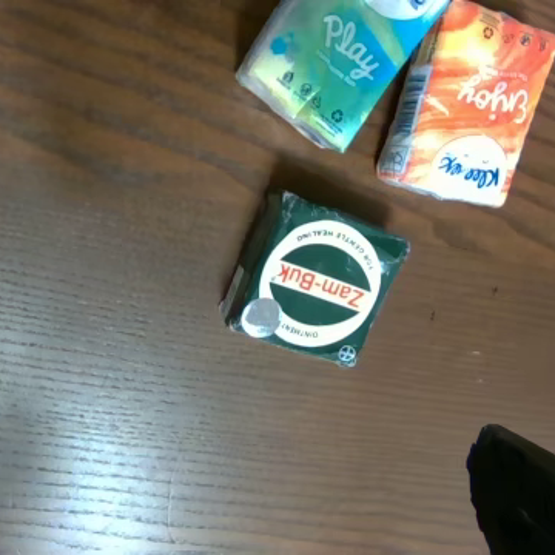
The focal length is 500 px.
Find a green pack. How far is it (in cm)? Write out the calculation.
Position in the image: (321, 261)
Endpoints: (242, 251), (378, 310)
Apparent size = √((378 - 242)² + (310 - 251)²) = 148 px
Actual size ≈ 6.4 cm
Distance from the camera = focal length × actual size / apparent size = 500 × 6.4 / 148 = 21.6 cm
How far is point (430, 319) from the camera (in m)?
0.26
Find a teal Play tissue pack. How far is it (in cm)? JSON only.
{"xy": [335, 45], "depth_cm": 18.1}
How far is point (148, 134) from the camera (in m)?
0.20
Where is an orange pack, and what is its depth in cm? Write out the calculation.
Position in the image: (483, 63)
Endpoints: (406, 84), (527, 127)
Apparent size = √((527 - 406)² + (127 - 84)²) = 128 px
Actual size ≈ 5.4 cm
Distance from the camera = focal length × actual size / apparent size = 500 × 5.4 / 128 = 21.1 cm
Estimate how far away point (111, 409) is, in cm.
23.0
